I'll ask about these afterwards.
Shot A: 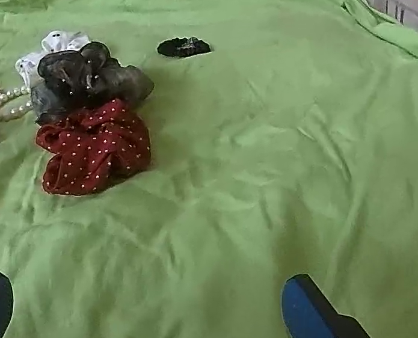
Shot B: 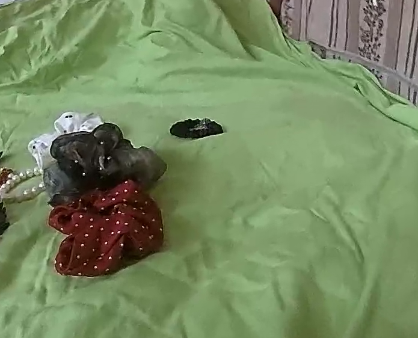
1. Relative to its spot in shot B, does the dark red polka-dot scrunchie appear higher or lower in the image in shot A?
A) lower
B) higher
B
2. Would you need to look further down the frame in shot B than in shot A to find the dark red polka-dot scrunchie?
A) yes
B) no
A
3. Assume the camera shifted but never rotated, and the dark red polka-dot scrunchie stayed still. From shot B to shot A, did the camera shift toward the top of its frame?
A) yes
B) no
B
